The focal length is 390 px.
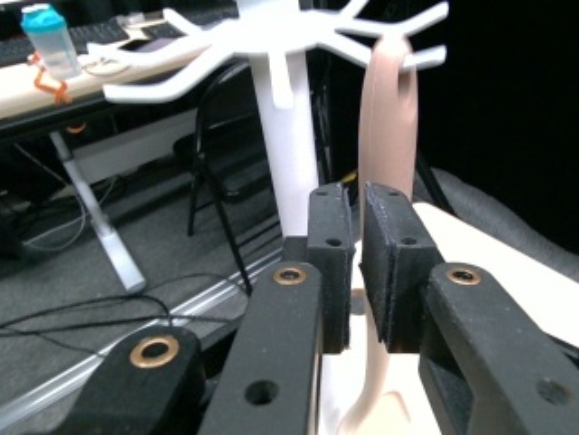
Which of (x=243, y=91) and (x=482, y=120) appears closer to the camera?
(x=243, y=91)

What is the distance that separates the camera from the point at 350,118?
156.8 centimetres

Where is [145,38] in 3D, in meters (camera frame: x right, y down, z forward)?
(-0.441, -0.552, 1.257)

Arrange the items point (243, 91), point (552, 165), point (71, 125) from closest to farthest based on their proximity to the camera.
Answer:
point (71, 125)
point (243, 91)
point (552, 165)

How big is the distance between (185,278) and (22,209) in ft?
3.296

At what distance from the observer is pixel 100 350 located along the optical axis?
130.5 cm

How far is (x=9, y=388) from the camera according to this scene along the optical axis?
4.077 feet

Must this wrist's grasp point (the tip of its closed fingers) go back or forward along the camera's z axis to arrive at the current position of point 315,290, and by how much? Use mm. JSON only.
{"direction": "back", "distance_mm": 39}

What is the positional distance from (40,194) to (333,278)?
213.9 cm

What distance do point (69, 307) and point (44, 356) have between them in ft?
0.624

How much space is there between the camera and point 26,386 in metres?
1.240

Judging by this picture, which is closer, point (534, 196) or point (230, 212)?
point (534, 196)

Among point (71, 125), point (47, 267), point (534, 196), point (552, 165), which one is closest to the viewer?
point (71, 125)

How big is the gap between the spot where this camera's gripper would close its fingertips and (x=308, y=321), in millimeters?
52

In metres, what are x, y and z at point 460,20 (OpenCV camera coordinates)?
(0.549, -0.631, 1.208)

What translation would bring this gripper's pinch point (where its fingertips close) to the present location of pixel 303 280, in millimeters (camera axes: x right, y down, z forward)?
(-18, 10, -36)

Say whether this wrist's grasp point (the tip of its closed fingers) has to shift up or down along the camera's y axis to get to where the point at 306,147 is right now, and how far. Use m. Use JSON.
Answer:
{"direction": "up", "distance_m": 0.030}

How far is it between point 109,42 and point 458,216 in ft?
4.458

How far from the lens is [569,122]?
1083 mm

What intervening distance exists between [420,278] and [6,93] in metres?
1.189

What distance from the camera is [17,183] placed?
1844mm

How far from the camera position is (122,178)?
1.985 meters

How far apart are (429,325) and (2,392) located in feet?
5.014

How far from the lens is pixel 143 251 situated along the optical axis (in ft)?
5.398

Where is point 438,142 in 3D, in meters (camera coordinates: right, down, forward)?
(0.603, -0.303, 1.533)

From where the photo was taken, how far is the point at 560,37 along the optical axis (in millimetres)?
999

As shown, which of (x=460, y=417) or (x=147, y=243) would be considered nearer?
(x=460, y=417)
